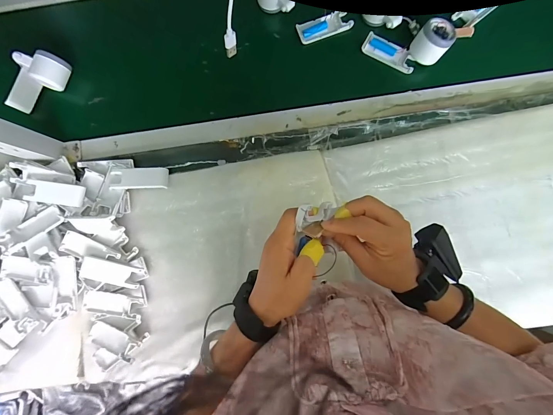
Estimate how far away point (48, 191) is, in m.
0.520
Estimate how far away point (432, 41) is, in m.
0.499
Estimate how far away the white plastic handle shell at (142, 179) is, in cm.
53.9
